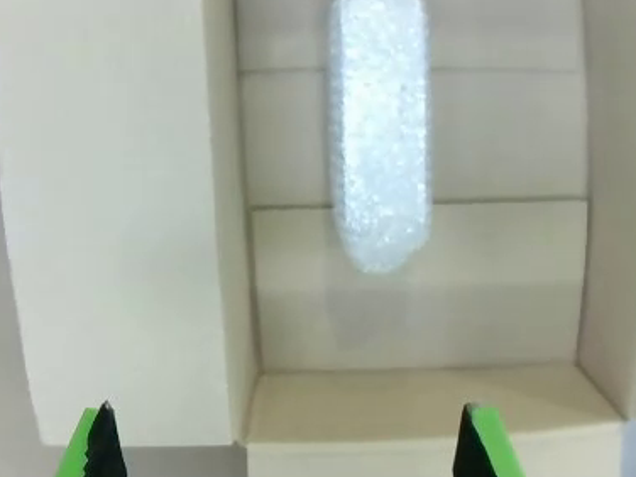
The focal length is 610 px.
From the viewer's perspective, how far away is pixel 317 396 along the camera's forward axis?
40.9 centimetres

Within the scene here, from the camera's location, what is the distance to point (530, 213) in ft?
1.39

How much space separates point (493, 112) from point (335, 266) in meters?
0.15

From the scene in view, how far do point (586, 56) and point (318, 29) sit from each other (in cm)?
19.3

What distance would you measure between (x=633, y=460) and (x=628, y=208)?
139.9cm

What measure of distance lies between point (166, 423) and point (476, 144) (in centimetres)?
27.4

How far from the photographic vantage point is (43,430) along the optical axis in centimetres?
33.4

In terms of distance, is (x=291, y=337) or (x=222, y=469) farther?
(x=222, y=469)

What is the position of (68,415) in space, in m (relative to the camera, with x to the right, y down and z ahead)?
(-0.147, 0.106, 0.334)

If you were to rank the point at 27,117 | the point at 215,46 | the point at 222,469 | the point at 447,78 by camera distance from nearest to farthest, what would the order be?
the point at 27,117 < the point at 215,46 < the point at 447,78 < the point at 222,469

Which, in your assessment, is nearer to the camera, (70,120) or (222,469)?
(70,120)

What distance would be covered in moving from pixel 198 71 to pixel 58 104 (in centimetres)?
7.8

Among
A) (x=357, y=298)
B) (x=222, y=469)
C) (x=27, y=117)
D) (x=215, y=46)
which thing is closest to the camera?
(x=27, y=117)

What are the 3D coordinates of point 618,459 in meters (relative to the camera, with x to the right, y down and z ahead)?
(0.200, 0.142, 0.351)

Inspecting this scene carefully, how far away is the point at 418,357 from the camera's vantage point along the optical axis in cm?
44.5

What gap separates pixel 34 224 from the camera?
12.22 inches

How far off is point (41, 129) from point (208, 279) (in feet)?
0.40

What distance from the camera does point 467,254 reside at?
42.9cm

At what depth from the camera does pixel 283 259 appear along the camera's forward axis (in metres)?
0.43

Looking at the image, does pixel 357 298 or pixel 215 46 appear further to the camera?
pixel 357 298

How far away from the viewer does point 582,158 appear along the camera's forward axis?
41.4cm

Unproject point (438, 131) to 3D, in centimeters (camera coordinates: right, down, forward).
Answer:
(8.4, -7.4, 41.4)

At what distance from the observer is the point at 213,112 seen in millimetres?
323
